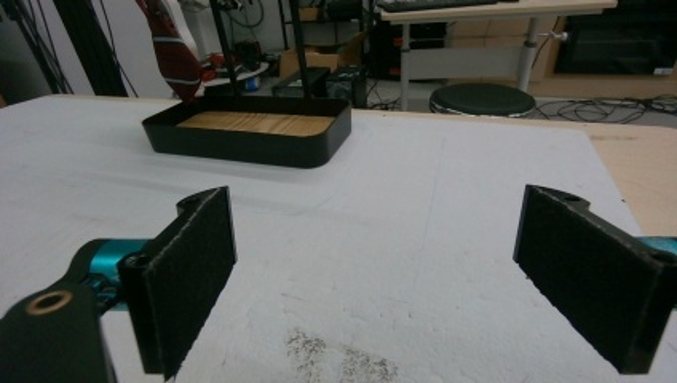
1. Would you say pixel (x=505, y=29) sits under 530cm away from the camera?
Yes.
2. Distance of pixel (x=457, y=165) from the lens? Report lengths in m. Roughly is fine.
0.29
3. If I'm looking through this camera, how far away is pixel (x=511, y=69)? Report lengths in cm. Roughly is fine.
174
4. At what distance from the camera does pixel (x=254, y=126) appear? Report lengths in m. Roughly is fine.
0.36
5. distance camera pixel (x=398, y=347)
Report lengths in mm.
152
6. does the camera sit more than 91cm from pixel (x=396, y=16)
Yes.
